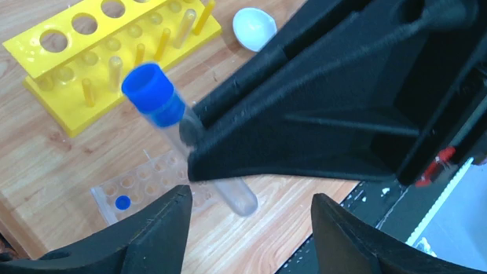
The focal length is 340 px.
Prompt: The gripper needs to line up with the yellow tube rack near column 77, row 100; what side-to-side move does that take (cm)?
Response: 19.3 centimetres to the left

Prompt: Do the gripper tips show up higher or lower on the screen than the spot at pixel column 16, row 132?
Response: Lower

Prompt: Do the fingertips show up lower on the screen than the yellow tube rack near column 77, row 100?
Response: Yes

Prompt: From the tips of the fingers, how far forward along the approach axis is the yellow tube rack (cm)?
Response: Around 19.7 centimetres

